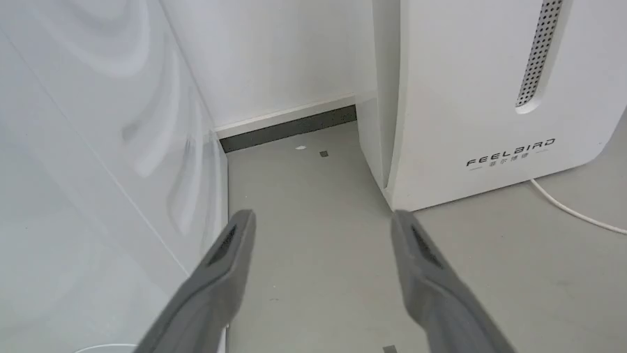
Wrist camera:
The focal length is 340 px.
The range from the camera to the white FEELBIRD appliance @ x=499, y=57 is 40.4 centimetres.
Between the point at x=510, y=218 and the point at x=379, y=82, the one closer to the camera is the point at x=379, y=82.
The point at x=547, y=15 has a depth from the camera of 38.7 centimetres.
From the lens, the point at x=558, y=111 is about 48.1 centimetres away.
